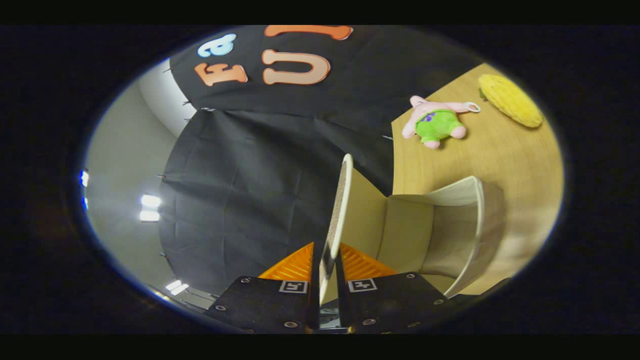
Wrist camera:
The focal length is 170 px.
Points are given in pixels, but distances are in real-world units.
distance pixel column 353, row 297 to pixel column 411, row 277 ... 3.6 cm.
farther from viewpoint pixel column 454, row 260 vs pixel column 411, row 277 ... Pixel column 454, row 260.
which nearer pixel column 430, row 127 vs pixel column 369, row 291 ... Pixel column 369, row 291.
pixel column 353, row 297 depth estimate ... 5.8 cm.
